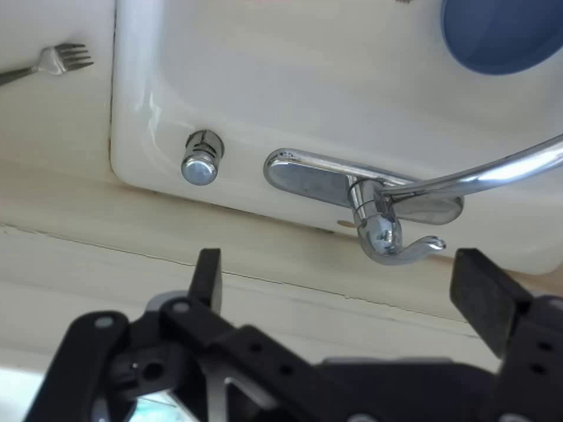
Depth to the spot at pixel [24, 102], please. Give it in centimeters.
48 cm
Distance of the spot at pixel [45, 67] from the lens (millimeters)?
457 mm
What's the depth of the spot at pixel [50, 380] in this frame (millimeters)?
86 mm
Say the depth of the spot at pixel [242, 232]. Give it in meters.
0.56 m
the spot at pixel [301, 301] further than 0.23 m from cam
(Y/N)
Y
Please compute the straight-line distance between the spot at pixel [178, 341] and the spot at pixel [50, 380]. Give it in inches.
1 in
